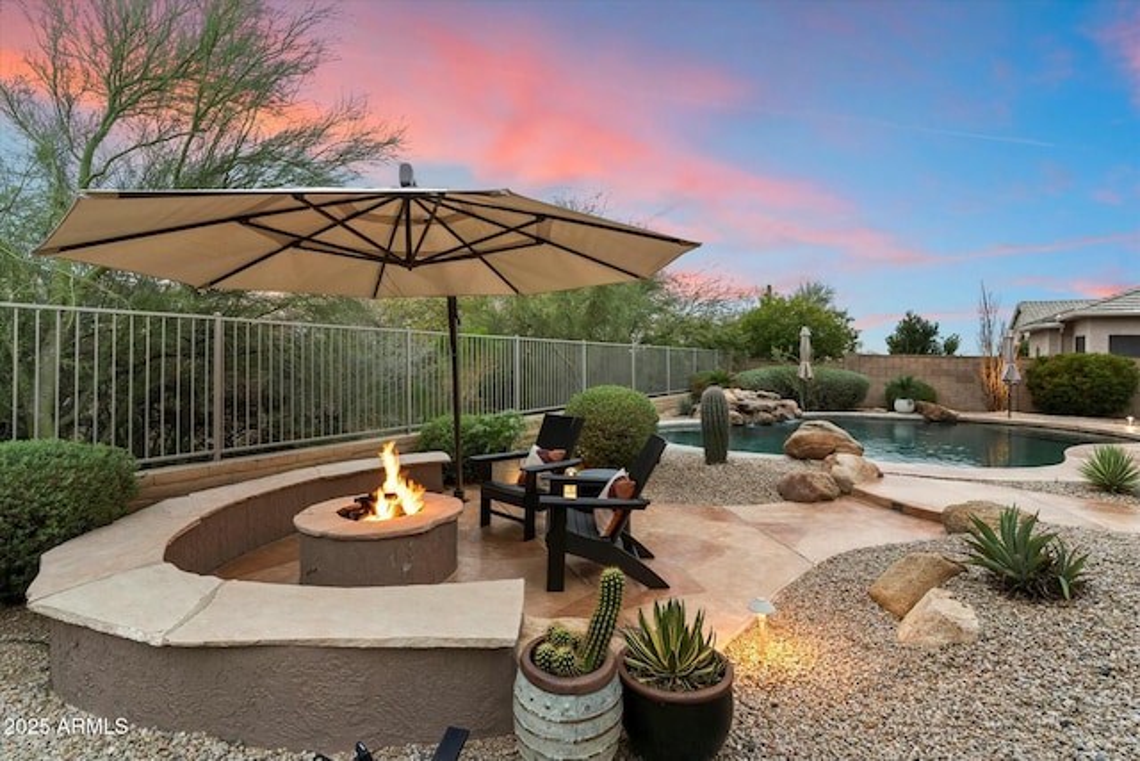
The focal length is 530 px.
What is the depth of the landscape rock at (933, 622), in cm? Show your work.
Endpoints: (897, 628), (981, 628)
True size ≈ 41.6 cm
Apparent size = 981 - 897 = 84 px
Distance from the camera = focal length * true size / apparent size = 530 * 41.6 / 84 = 262.5 cm
